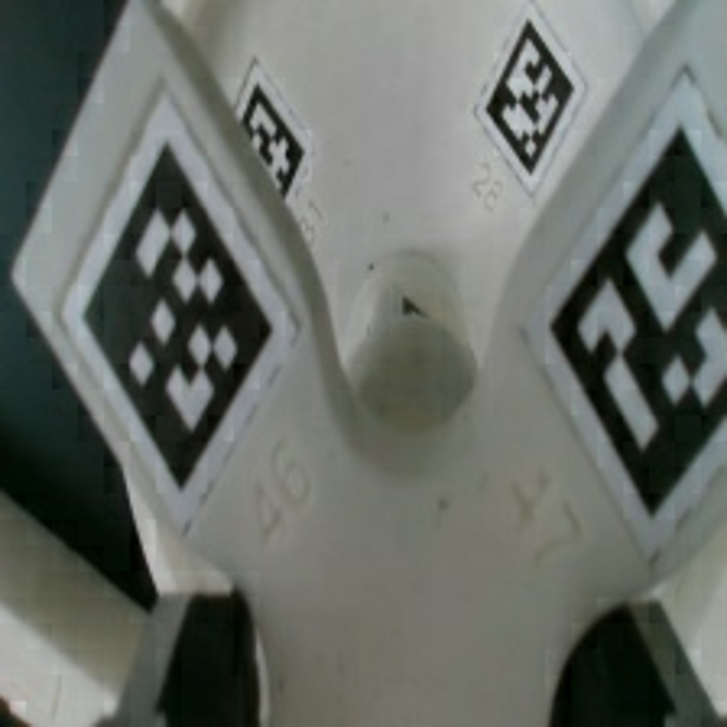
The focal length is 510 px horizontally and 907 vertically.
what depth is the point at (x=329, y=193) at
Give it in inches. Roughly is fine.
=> 7 inches
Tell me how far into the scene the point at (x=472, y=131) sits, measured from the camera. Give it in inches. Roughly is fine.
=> 7 inches
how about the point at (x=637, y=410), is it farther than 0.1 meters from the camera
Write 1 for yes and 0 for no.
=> 0
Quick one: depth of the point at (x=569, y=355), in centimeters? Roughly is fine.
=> 6 centimeters
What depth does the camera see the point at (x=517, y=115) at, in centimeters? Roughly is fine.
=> 17 centimeters
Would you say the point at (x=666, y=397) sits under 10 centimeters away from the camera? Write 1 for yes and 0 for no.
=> 1
